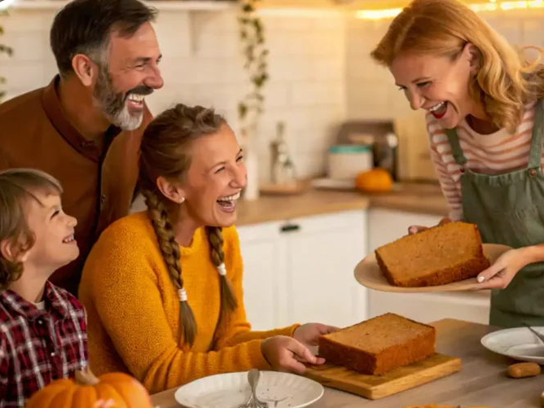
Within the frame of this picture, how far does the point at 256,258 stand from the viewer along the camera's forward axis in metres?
4.32

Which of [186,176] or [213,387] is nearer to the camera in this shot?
[213,387]

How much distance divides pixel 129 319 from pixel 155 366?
0.37 feet

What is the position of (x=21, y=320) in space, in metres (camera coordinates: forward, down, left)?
(2.11, 0.23, 0.49)

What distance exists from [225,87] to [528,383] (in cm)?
309

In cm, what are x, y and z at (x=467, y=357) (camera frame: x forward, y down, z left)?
(236, 33, -43)

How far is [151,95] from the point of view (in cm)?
466

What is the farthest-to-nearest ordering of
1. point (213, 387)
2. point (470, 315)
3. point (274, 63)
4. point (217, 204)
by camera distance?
point (274, 63), point (470, 315), point (217, 204), point (213, 387)

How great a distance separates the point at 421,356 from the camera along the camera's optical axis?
7.44 feet

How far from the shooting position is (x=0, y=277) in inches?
84.3

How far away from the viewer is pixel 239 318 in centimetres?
261

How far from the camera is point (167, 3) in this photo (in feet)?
14.6

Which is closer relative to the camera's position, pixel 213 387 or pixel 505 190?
pixel 213 387

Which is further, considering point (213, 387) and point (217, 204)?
point (217, 204)

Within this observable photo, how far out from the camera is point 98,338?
2.45 m

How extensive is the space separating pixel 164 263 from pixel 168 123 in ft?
1.13

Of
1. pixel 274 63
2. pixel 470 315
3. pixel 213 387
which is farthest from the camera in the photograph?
pixel 274 63

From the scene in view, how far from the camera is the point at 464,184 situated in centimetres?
284

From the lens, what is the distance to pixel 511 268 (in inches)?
96.6

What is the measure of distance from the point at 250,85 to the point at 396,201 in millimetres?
1014

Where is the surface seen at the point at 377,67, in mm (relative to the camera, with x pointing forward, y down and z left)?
(5376, -680, -525)

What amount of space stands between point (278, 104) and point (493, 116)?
8.86 ft

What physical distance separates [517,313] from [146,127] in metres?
1.06
